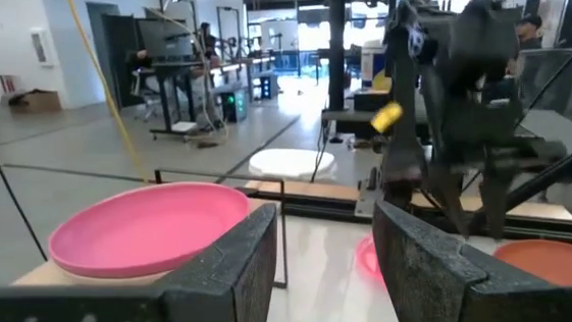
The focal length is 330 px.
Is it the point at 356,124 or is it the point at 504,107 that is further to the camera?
the point at 356,124

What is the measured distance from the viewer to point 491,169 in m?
0.336

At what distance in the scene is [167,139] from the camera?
161.72 inches

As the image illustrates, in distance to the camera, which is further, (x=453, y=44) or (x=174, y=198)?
(x=174, y=198)

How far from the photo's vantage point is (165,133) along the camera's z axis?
166.60 inches

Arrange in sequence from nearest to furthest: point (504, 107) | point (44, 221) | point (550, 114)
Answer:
point (504, 107), point (550, 114), point (44, 221)

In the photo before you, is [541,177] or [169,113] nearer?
[541,177]

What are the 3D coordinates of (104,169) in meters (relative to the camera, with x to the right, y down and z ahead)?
(-1.759, 0.085, 3.241)

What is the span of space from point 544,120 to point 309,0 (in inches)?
169.63

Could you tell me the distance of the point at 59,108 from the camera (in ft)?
18.311

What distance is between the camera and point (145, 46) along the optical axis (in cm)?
365.7

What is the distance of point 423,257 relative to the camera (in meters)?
0.070

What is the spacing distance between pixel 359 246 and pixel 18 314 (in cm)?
57.7

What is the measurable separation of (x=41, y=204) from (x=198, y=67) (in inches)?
89.46

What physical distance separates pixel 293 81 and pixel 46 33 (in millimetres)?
3847

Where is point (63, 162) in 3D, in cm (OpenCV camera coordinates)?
(-230.8, 1.7, 347.4)

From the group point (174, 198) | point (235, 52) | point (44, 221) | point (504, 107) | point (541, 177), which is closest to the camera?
point (504, 107)

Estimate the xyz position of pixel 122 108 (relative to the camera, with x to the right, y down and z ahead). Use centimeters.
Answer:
(-257.8, -83.0, 529.0)

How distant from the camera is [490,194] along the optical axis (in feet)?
1.126

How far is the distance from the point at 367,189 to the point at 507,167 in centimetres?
44.4

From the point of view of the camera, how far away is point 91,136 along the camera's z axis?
14.397 ft

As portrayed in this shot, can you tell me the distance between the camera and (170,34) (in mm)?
3924

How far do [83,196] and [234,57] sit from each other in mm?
2954
